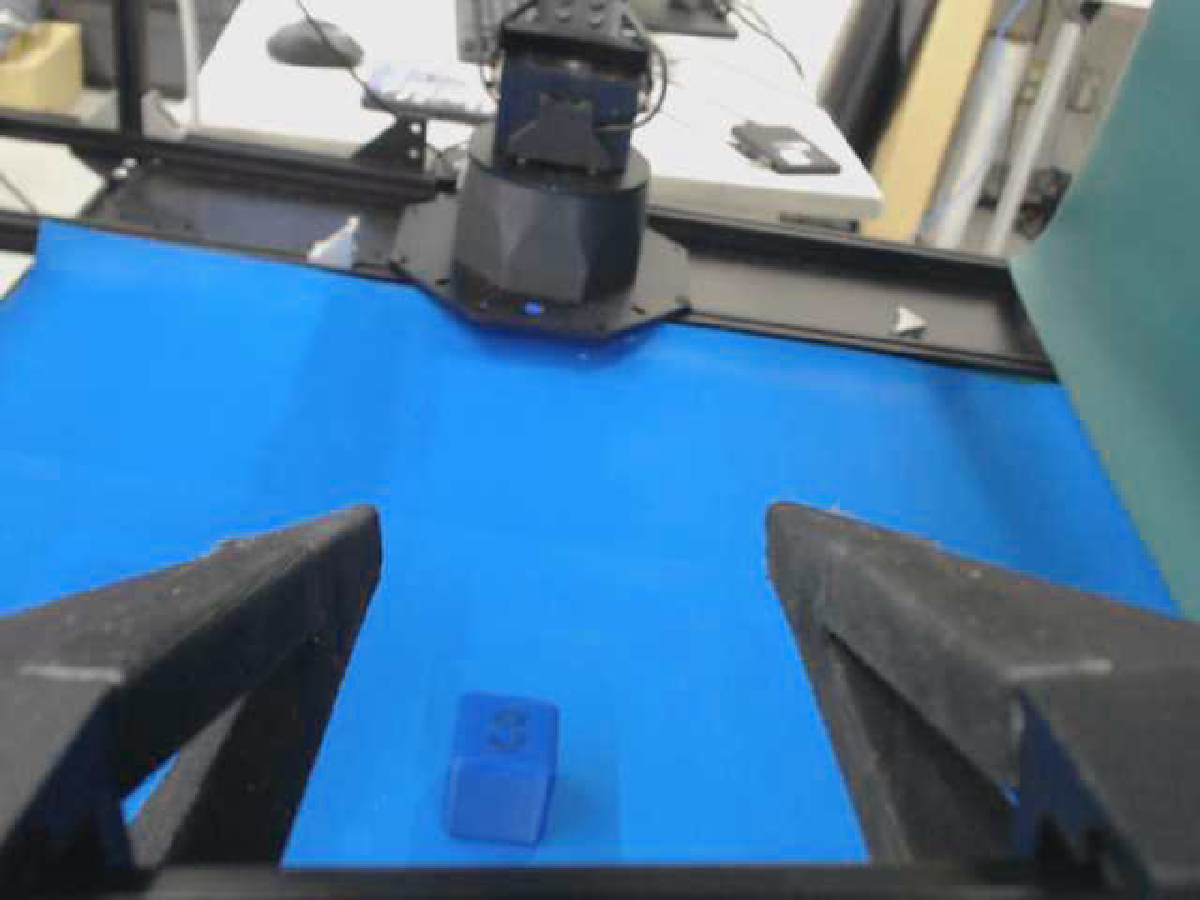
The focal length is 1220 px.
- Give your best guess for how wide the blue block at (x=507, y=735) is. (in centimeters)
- roughly 3.8 centimeters
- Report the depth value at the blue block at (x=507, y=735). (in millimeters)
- roughly 450 millimeters
